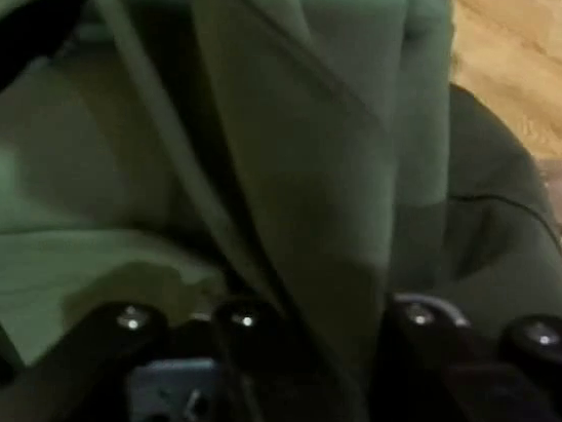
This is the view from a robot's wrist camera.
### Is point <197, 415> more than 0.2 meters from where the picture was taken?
No.

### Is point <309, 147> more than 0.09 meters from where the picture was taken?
Yes.

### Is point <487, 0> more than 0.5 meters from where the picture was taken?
Yes.

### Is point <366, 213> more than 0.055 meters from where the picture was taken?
Yes.

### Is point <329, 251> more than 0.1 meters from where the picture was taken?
Yes.

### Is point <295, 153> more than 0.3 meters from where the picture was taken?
No.

